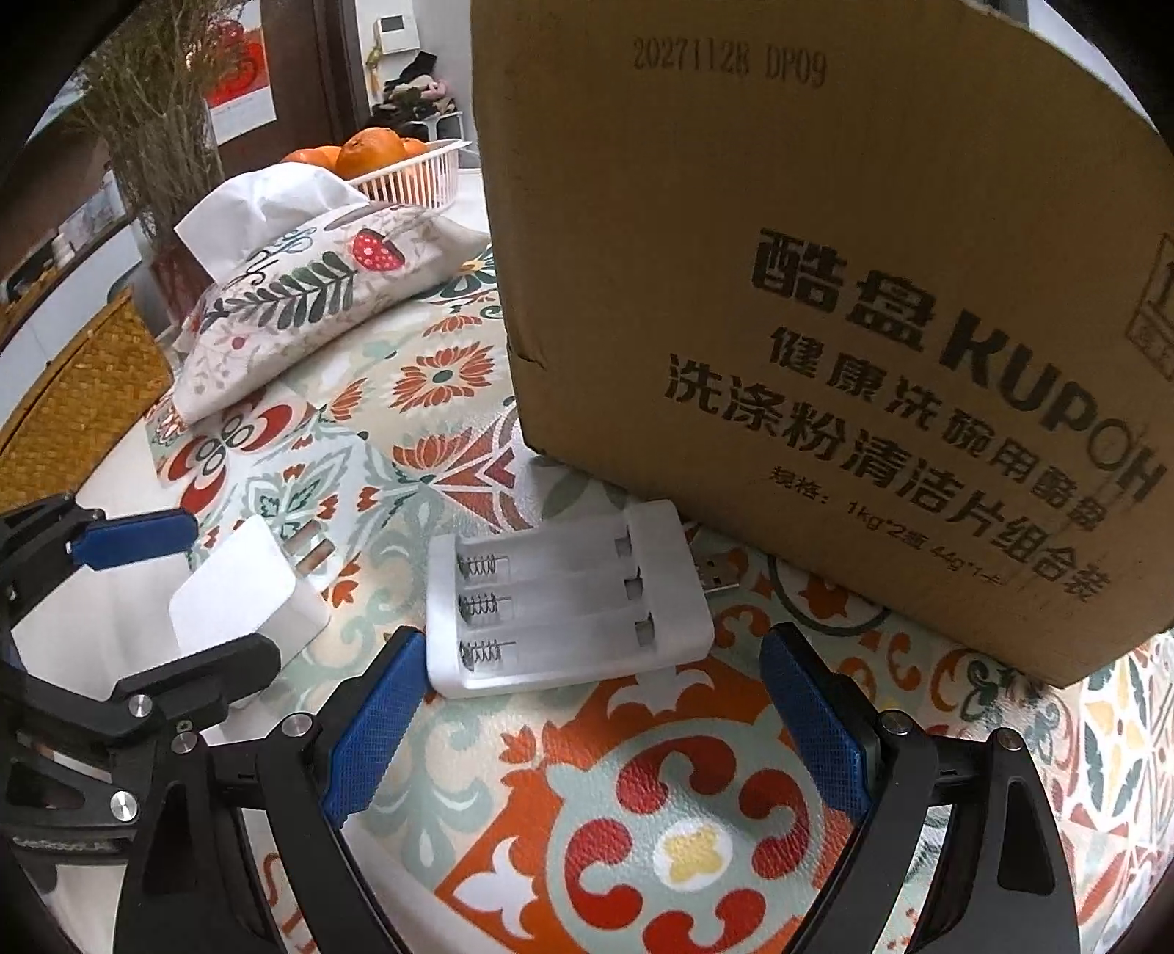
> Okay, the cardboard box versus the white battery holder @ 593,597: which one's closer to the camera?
the cardboard box
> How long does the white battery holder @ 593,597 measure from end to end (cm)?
7 cm
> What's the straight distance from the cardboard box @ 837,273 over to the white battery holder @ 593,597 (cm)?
10 cm
